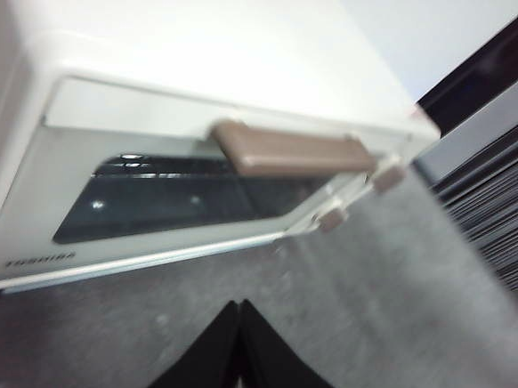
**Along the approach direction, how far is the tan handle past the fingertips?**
0.103 m.

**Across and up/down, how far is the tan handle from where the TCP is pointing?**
Right by 0.026 m, up by 0.026 m.

